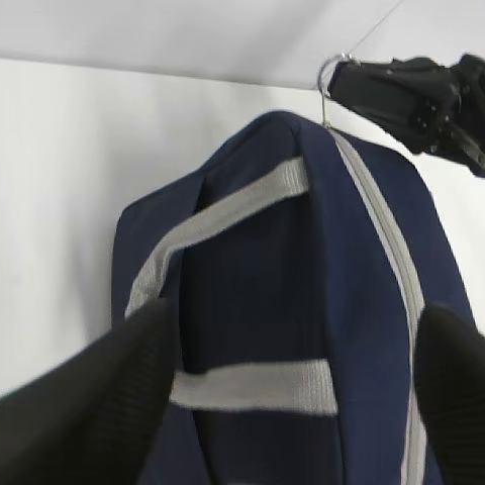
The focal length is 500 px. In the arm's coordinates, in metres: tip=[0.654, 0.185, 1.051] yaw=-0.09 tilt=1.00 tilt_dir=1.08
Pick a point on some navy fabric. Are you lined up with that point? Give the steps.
Navy fabric: pixel (295, 283)
Where the gripper would land if lowered straight down: (73, 453)
Gap right in the image ≈ 0.046 m
Gap up in the image ≈ 0.058 m
Image right, in the arm's axes = (cos(yaw), sin(yaw)) = (cos(-0.09), sin(-0.09)) = (0.996, -0.090)
Image up, in the arm's axes = (-sin(yaw), cos(yaw)) = (0.090, 0.996)
Move = gap right · image right + gap up · image up = 0.046 · (0.996, -0.090) + 0.058 · (0.090, 0.996) = (0.051, 0.054) m
Target = tip + move = (0.654, 0.185) + (0.051, 0.054) = (0.705, 0.239) m
Length of the move = √(0.051² + 0.054²) = 0.074 m
Lined up (within 0.02 m)? 0.074 ≥ 0.02, so no
